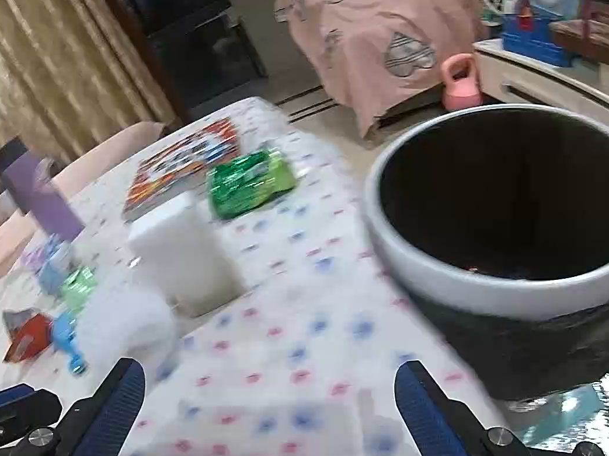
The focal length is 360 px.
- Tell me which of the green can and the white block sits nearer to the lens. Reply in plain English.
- The white block sits closer.
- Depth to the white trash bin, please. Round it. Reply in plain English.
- It's about 0.27 metres away.
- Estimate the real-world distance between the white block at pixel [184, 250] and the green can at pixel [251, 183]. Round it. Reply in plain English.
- I'd say 0.12 metres.
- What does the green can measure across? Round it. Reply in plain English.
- About 0.08 metres.
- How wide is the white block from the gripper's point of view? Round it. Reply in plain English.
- Probably around 0.05 metres.
